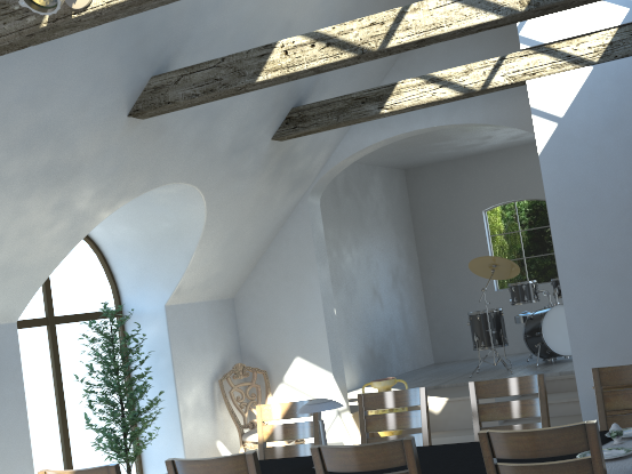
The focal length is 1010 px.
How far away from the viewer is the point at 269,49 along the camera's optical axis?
6.64 meters

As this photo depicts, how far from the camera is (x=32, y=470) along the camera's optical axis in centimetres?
783

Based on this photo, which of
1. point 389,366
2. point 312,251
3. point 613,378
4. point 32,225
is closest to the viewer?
point 613,378

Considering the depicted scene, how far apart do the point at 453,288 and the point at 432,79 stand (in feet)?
23.3

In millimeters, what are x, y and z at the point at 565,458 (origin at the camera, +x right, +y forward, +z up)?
(1113, 4489, -990)

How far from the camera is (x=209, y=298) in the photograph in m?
10.2

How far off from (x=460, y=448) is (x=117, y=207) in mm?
3703

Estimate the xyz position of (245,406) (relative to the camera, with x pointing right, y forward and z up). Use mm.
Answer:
(-697, 10167, -1676)

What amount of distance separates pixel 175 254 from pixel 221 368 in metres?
1.45

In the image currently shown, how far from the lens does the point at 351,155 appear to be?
9.99m

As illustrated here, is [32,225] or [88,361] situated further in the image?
[88,361]

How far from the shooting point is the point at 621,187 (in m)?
7.49

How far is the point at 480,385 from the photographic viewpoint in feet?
19.6

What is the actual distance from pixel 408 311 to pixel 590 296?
701 cm

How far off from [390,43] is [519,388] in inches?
88.1

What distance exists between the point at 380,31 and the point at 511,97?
3.24 metres

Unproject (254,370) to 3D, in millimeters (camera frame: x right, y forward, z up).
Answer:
(-617, 10324, -1347)

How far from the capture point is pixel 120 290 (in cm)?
979

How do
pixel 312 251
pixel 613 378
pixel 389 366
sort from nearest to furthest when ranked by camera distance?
1. pixel 613 378
2. pixel 312 251
3. pixel 389 366

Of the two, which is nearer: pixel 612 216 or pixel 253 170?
pixel 612 216

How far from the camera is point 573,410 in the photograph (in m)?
9.93

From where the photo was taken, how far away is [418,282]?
15.1 metres

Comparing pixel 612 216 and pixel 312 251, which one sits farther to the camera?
pixel 312 251
